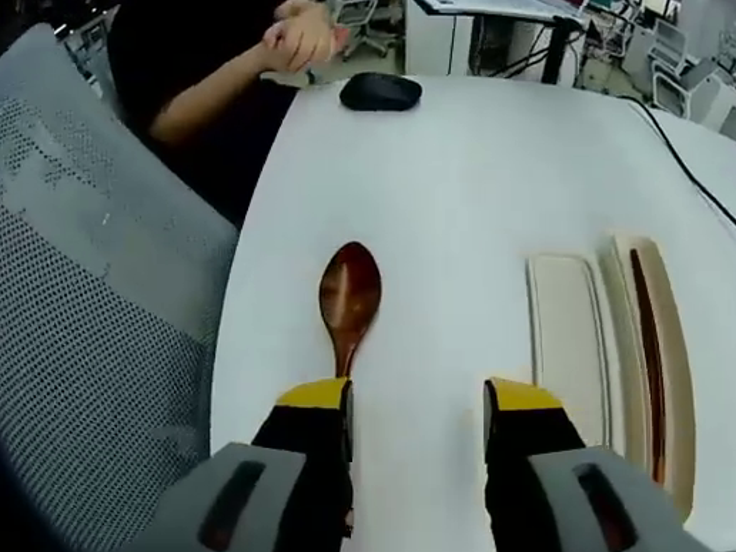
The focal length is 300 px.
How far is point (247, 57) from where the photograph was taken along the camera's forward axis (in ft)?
1.004

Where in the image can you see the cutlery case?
(673, 385)

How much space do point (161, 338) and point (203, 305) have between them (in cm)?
4.7

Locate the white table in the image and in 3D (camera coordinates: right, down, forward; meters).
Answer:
(454, 187), at (0.071, -0.074, 0.236)

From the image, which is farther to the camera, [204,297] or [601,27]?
[601,27]

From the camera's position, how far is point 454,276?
19.5 centimetres

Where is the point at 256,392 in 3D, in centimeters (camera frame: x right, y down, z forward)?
(-7.1, 7.3, 17.0)

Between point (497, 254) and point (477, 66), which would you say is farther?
point (477, 66)

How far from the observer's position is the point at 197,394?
0.190m

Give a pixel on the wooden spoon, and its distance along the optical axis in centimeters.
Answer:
[347,307], 17.8 centimeters

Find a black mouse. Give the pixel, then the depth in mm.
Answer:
[381,92], 297 mm

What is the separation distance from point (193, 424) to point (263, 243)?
153 mm

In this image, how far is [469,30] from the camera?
4.308 ft

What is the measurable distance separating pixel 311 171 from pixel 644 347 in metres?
0.312

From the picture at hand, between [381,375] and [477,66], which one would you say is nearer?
[381,375]

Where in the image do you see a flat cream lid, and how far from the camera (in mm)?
(568, 343), 159 mm

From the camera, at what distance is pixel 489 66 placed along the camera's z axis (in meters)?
1.792

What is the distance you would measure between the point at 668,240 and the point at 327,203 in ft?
1.076

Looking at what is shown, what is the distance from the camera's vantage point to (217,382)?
0.174 meters

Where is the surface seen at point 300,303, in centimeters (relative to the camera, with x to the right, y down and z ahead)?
(-4.6, 1.8, 19.8)

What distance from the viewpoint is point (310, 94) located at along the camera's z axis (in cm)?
35.4

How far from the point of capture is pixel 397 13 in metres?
1.972
